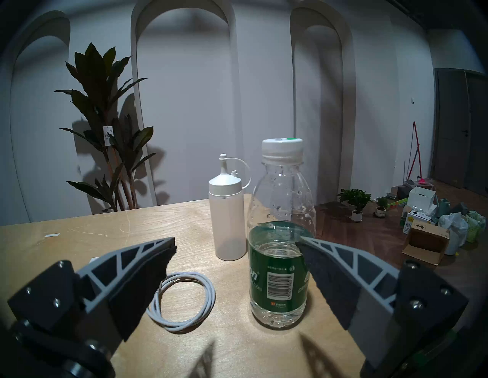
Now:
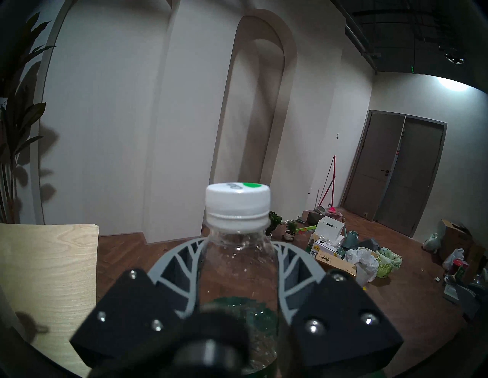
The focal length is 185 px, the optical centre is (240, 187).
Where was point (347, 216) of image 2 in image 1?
[437, 186]
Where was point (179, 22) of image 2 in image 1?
[240, 34]
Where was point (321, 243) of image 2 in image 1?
[414, 214]
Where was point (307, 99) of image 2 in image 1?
[373, 70]
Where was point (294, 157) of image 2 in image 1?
[373, 130]
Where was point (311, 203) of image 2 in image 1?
[399, 177]
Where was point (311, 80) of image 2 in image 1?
[371, 51]
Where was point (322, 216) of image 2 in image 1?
[412, 187]
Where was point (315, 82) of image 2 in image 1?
[376, 52]
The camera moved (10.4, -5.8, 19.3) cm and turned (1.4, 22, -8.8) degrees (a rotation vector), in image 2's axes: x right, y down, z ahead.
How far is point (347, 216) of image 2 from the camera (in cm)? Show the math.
Match in image 1: (437, 186)
Lens distortion: too large to triangulate
Estimated depth ≈ 346.8 cm
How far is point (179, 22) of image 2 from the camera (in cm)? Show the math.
Match in image 1: (240, 34)
Lens distortion: too large to triangulate
Estimated depth ≈ 109.7 cm
